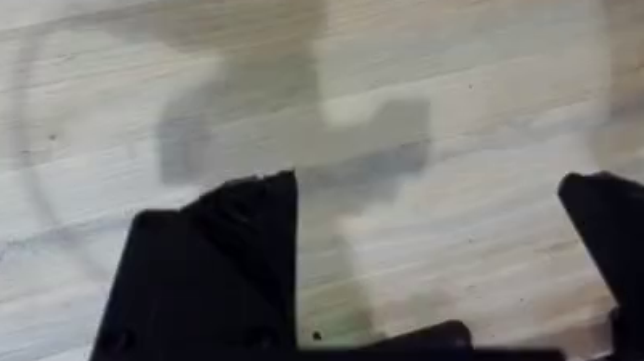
Please report the distance between the lens and the spot at (x=89, y=247). (in mm) Return JSON.
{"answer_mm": 413}
What's the z-distance of the spot at (x=612, y=116) from the camera? (in mm) Return JSON.
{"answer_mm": 475}
Give the depth of the spot at (x=336, y=217) relative to the camera. (in mm) Return JSON.
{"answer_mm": 446}
what is distance between the spot at (x=204, y=55) and the spot at (x=492, y=52)
(in mm) Return JSON.
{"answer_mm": 215}
depth of the spot at (x=492, y=52)
(in mm) Return JSON.
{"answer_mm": 443}
